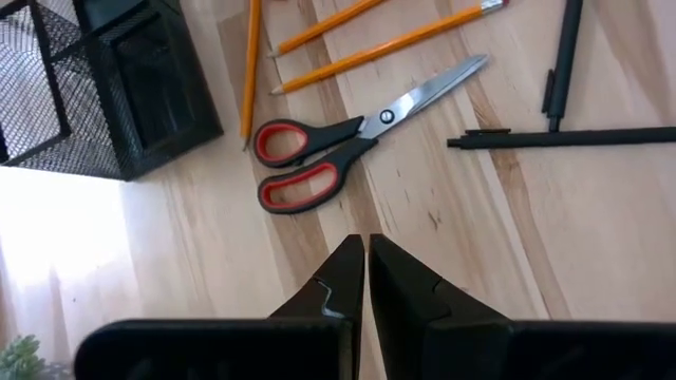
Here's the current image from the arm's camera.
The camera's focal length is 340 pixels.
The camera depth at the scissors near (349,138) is 25.7 centimetres.
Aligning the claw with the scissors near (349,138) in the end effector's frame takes 0.4 centimetres to the left and 0.6 centimetres up.
